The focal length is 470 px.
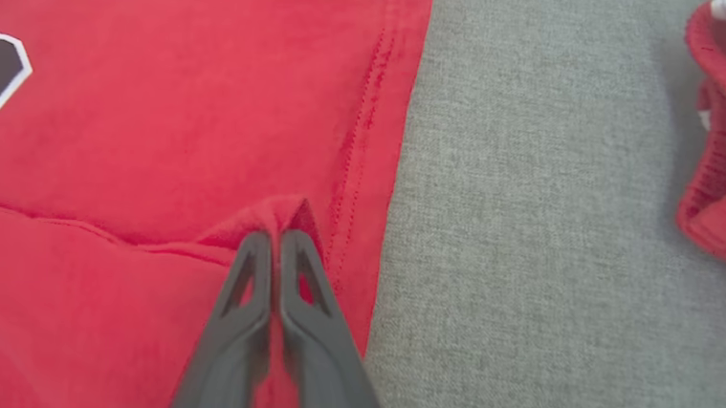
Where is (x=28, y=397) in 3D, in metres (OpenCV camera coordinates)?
(-0.096, 0.056, 0.119)

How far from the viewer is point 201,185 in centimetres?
15.1

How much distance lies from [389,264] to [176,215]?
2.79 inches

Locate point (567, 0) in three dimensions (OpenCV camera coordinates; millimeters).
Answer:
(87, -88, 221)

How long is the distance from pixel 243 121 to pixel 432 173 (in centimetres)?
6.8

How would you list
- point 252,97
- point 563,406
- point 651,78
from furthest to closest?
point 651,78
point 252,97
point 563,406

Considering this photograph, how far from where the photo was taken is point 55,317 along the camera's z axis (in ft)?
0.393

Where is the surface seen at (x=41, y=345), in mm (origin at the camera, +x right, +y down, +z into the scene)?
(-90, 39, 117)

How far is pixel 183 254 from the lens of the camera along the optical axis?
0.129 m

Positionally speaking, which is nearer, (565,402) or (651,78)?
(565,402)

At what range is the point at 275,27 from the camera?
0.596 ft

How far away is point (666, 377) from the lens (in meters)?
0.149

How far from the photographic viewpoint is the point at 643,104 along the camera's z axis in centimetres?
19.6

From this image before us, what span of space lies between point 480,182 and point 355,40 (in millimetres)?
68

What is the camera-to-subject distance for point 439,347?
14.2 centimetres

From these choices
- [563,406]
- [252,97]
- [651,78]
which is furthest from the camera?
[651,78]

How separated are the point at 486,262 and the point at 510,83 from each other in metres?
0.075

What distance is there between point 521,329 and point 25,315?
147 millimetres

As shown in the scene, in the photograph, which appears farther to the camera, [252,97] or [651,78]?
[651,78]

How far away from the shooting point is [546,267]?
0.158m

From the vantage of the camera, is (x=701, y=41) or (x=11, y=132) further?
(x=701, y=41)

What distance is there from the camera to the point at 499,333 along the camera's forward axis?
0.147m

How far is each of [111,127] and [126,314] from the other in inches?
2.84
